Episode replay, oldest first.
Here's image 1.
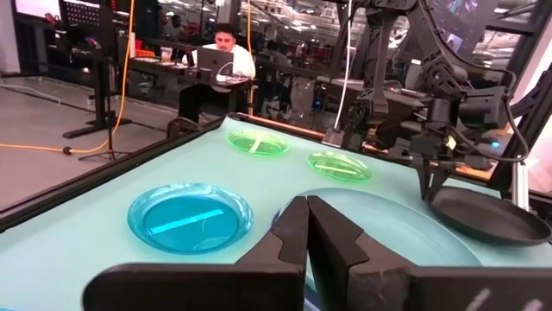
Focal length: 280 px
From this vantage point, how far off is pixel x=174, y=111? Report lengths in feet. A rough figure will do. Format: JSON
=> {"result_ft": 11}
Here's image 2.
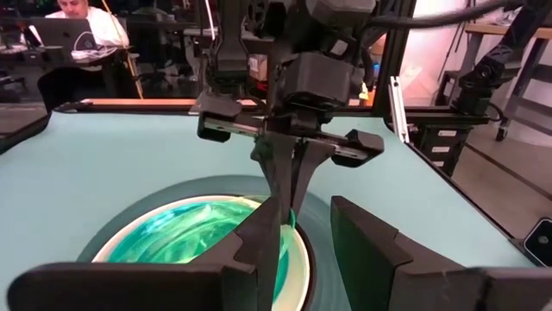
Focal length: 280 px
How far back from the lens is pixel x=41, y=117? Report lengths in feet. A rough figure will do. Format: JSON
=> {"result_ft": 2}
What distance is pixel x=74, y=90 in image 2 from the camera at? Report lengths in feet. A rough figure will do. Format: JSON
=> {"result_ft": 7}
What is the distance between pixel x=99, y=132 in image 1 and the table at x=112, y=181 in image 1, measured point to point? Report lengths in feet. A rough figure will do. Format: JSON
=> {"result_ft": 8}
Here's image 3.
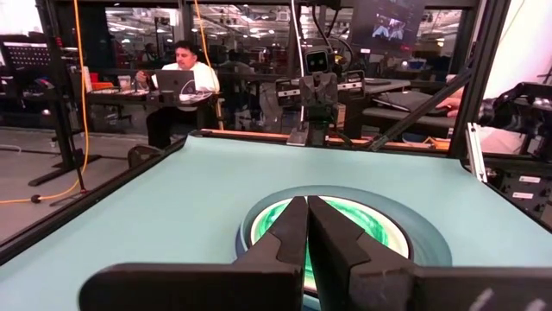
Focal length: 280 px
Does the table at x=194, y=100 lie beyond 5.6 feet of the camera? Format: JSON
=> {"result": true}
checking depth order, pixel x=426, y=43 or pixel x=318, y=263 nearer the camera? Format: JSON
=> {"result": "pixel x=318, y=263"}
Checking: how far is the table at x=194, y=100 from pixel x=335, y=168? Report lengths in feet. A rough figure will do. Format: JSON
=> {"result_ft": 6}
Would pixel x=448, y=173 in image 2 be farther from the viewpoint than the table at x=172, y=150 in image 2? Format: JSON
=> {"result": true}
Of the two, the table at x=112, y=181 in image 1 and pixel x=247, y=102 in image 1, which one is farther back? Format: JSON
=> {"result": "pixel x=247, y=102 in image 1"}
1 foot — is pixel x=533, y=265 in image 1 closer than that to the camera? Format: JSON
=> {"result": false}
